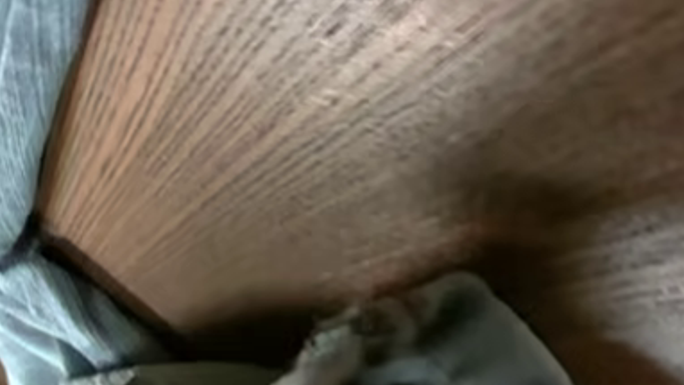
(1) What depth would a depth sensor at the camera report for the point at <2, 158>?
Solution: About 16.4cm.
(2) What depth would a depth sensor at the camera report for the point at <409, 265>?
Solution: About 11.0cm.
(3) What depth would a depth sensor at the camera report for the point at <124, 350>?
Solution: About 21.3cm.
(4) What depth would a depth sensor at the camera report for the point at <296, 244>?
Solution: About 12.7cm.
(5) What depth would a depth sensor at the camera report for the point at <70, 205>?
Solution: About 19.5cm.
(6) What depth would a depth sensor at the camera report for the point at <400, 72>?
Solution: About 8.7cm.
(7) i need the depth for the point at <72, 224>
Solution: About 20.6cm.
(8) what's the real distance the point at <72, 224> to the point at <400, 72>
Solution: About 16.4cm.
